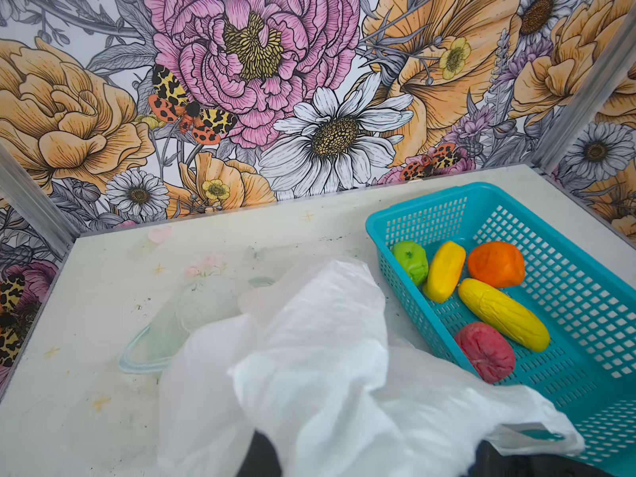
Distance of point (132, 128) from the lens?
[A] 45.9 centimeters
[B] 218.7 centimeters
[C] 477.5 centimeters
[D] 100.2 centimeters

[A] 45.9 centimeters

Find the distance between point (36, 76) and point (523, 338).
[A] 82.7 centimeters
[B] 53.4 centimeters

[A] 82.7 centimeters

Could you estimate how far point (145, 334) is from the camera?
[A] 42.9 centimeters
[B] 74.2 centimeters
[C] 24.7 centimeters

[A] 42.9 centimeters

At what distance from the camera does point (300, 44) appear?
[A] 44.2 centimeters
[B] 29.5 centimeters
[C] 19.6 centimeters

[A] 44.2 centimeters

